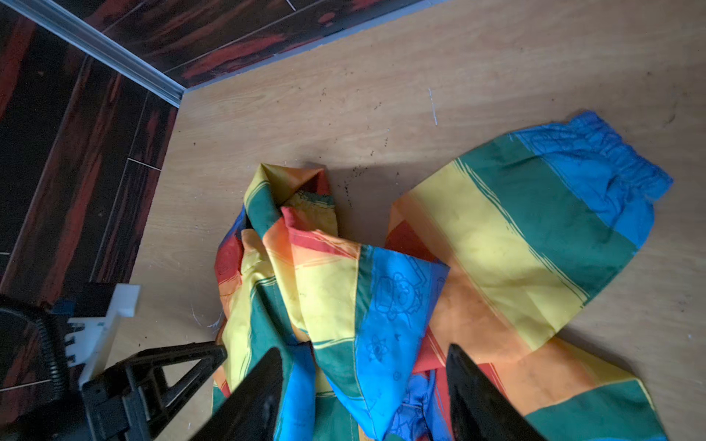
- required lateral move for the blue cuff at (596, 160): Right.
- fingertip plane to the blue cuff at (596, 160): 152 mm.
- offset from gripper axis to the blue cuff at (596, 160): 207 mm right; 35 mm up.
